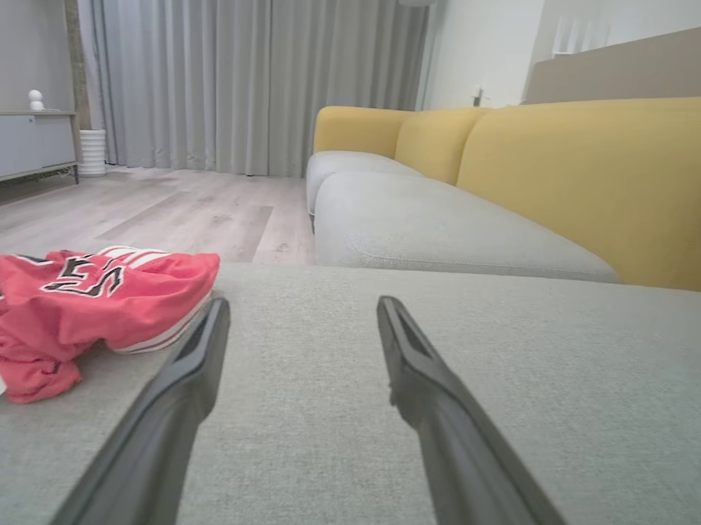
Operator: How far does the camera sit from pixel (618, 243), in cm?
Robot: 85.9
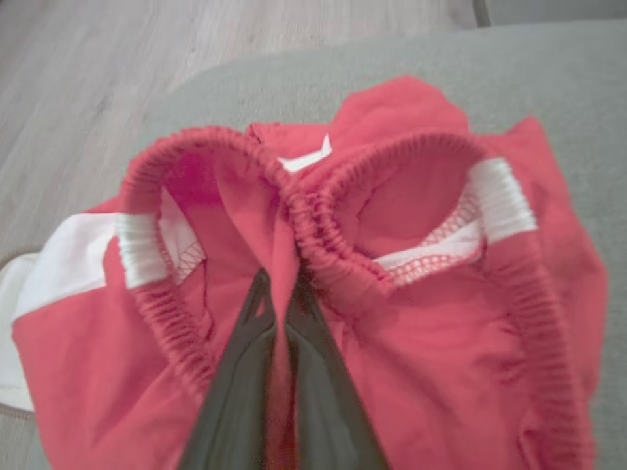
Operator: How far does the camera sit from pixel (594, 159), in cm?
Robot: 18.1
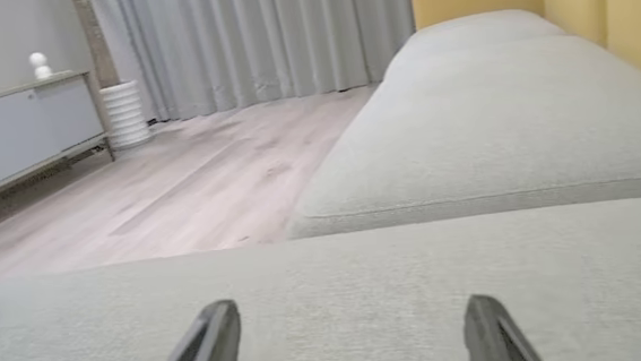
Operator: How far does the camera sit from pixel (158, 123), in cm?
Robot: 421.9
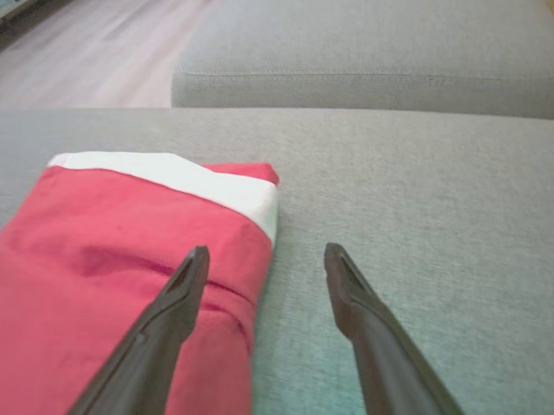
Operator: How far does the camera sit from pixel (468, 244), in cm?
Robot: 16.1
